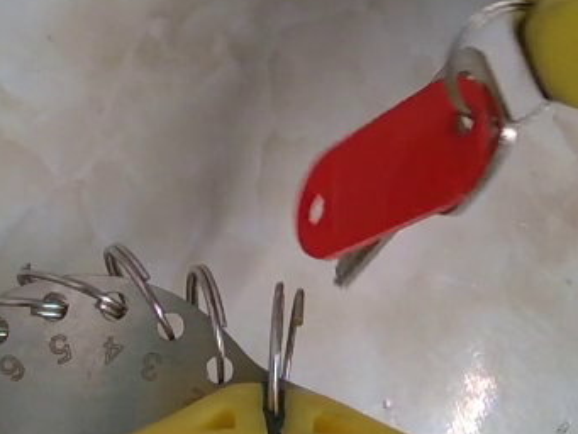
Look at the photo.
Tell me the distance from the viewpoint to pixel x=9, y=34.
The depth is 6.1 inches.
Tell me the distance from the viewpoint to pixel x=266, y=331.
The depth is 5.9 inches.
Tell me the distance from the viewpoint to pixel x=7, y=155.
The depth is 5.7 inches.
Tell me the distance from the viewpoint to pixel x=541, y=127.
The depth is 7.6 inches.
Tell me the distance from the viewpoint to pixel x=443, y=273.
The depth is 6.6 inches.
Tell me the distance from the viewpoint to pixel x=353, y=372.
The depth is 6.1 inches.
